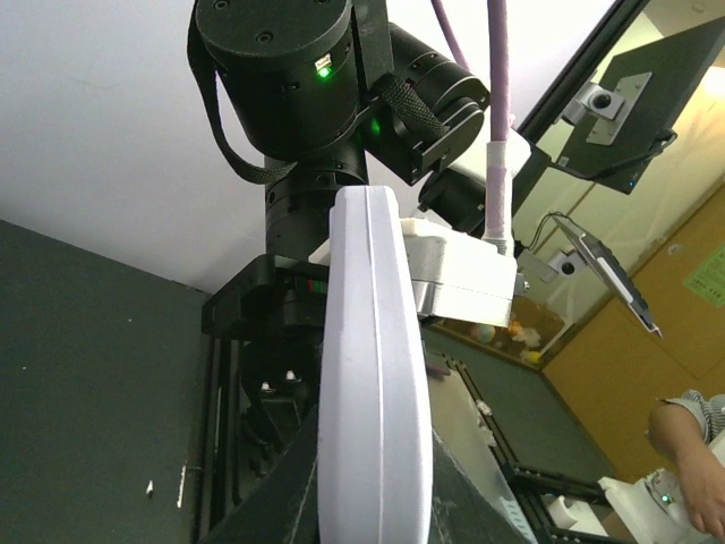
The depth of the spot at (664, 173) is 323.6 cm.
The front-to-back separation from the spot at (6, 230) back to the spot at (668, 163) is 263.9 cm.
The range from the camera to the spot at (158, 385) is 50.9 cm.
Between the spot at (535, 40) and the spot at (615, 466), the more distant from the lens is the spot at (615, 466).
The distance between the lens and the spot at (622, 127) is 68.0 cm.
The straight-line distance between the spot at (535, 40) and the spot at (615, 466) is 336.3 cm.
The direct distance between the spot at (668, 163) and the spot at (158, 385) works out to 376.5 cm.
